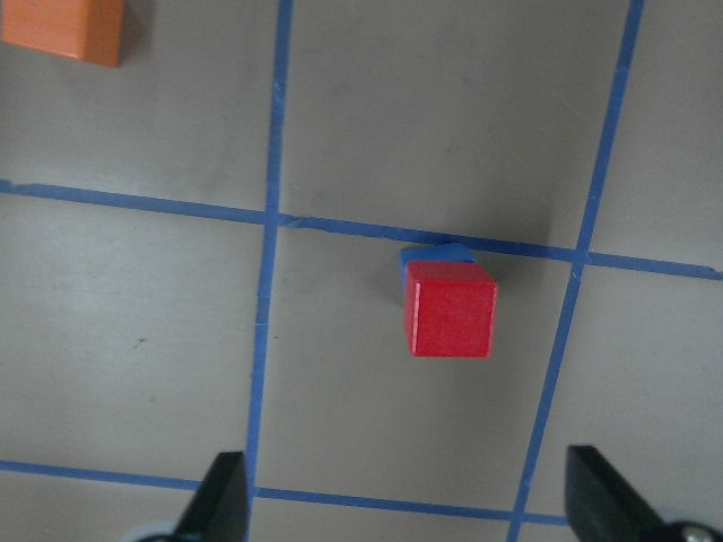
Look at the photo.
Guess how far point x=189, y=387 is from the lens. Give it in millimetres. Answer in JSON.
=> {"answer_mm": 426}
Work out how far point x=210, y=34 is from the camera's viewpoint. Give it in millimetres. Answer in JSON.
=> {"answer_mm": 359}
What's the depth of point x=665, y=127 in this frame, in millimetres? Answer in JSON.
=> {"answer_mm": 381}
